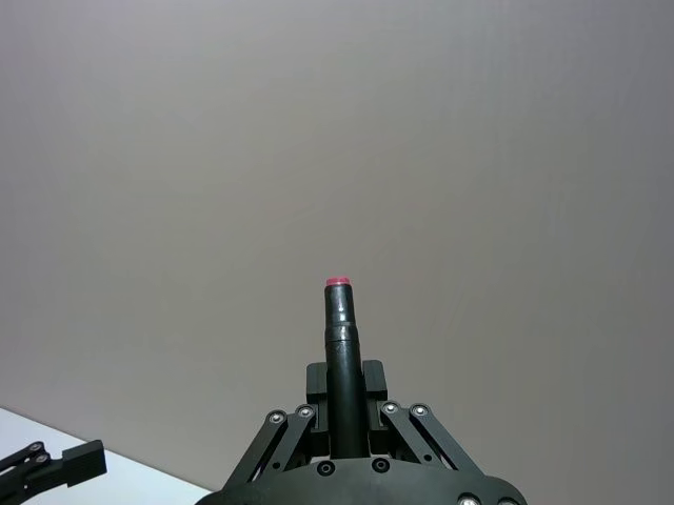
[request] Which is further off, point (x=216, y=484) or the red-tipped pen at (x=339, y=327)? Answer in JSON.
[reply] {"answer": "point (x=216, y=484)"}
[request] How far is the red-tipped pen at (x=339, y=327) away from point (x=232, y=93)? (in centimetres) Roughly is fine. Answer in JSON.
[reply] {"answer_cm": 31}
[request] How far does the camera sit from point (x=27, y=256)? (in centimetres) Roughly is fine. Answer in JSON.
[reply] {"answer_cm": 56}
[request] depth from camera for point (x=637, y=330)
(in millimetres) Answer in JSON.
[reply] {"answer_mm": 275}
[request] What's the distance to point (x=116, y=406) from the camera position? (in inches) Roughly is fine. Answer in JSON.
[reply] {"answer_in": 20}
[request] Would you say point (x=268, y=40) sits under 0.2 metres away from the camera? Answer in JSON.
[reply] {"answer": false}
